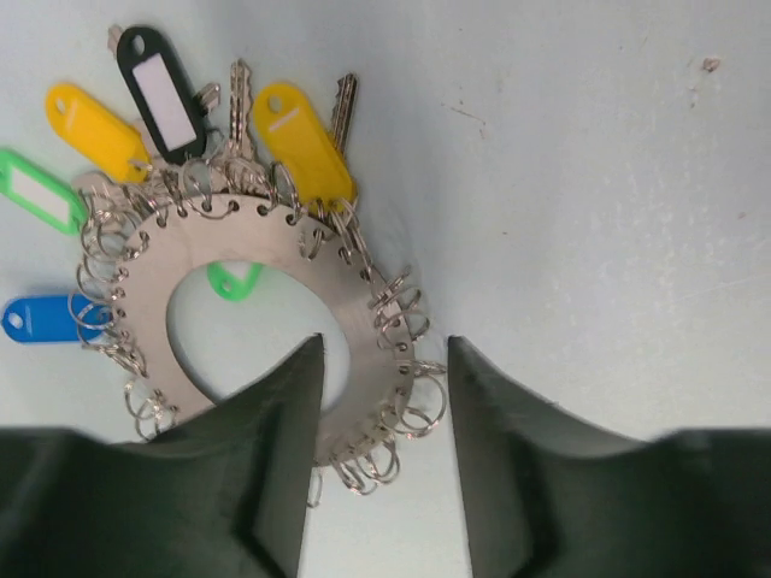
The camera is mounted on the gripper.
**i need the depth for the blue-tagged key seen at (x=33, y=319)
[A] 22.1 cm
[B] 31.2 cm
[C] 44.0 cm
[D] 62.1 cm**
A

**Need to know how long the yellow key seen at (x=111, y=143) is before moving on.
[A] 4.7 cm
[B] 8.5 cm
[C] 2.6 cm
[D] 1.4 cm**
A

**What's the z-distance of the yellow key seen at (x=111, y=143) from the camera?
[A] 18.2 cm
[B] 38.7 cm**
A

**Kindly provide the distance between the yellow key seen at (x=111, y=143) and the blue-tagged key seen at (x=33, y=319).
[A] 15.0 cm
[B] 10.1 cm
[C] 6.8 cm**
B

